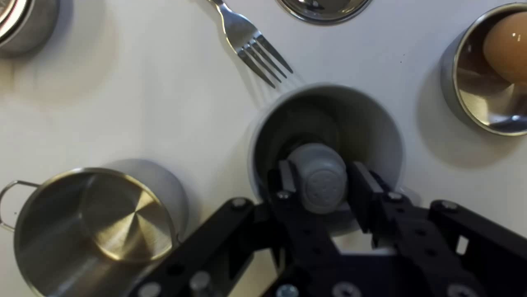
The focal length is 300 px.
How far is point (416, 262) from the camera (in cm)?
8.5
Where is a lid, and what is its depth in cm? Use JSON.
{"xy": [308, 12], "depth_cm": 23.6}
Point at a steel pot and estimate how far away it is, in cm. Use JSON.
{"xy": [101, 222], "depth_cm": 24.5}
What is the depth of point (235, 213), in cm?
11.3
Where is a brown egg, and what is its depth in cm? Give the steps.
Pixel: (505, 39)
Edge pixels: (505, 18), (505, 78)
Apparent size = 78 - 18 = 60 px
Actual size: about 4.3 cm
Distance from the camera = focal length * actual size / apparent size = 300 * 4.3 / 60 = 21.5 cm
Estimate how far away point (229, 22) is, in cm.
23.4
